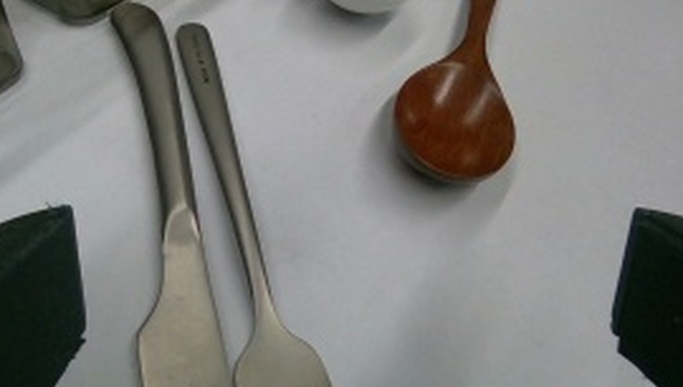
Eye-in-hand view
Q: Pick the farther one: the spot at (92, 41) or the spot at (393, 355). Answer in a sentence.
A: The farther one is the spot at (92, 41).
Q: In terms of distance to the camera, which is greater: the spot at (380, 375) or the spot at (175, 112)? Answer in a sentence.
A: It's the spot at (175, 112).
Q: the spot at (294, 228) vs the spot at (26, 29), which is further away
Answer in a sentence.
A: It would be the spot at (26, 29).
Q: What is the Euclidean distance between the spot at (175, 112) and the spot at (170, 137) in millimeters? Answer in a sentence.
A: It comes to 12 mm.
